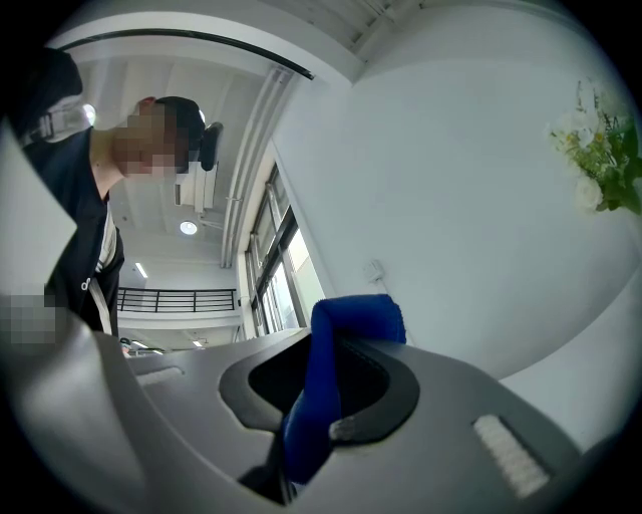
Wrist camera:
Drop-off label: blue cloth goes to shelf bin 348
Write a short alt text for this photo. Fisheye view of a blue cloth hanging over a dark opening in a grey surface, with a person in dark clothing at the left and white flowers at the right.
Depth check: which is nearer the camera, the surface at x=245, y=139 or the cloth near x=350, y=319? The cloth near x=350, y=319
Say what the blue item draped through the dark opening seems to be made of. It seems to be made of soft, fuzzy fabric, like a towel.
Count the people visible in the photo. One person
What is the distance between the camera and the surface at x=264, y=220? A rough figure will do. About 3.7 m
Where along the depth axis is the surface at x=256, y=311, counting from the camera? A rough figure will do. About 3.8 m
Now determine: the surface at x=367, y=285 or the surface at x=314, y=244, which is farther from the camera? The surface at x=314, y=244
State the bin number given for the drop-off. Bin 348
